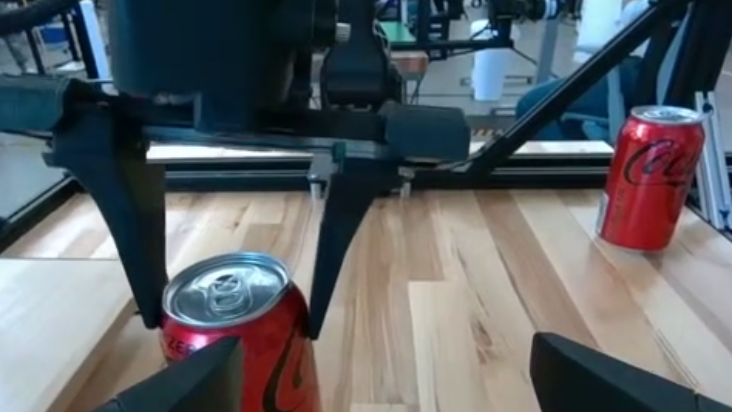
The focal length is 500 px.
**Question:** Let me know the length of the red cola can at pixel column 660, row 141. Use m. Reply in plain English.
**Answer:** The length of the red cola can at pixel column 660, row 141 is about 0.128 meters.

